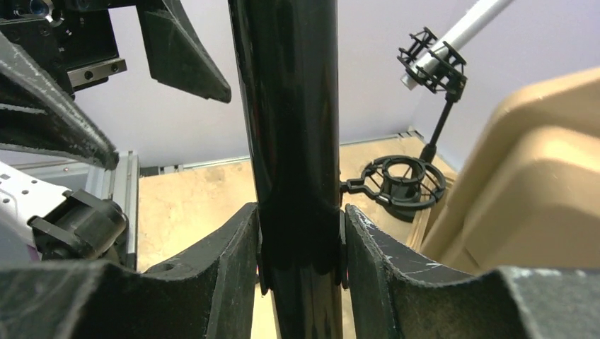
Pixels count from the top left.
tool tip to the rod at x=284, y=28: 9 cm
